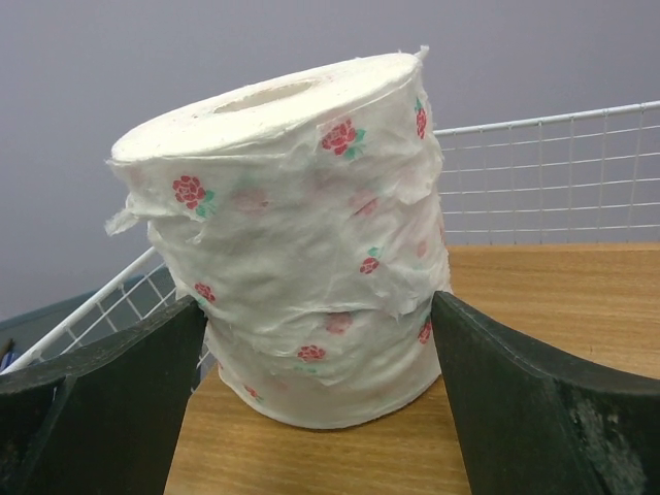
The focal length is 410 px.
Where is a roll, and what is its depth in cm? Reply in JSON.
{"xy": [294, 237], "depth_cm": 10.1}
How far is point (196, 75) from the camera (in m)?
0.40
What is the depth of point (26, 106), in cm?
45.7
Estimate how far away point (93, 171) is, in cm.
48.3
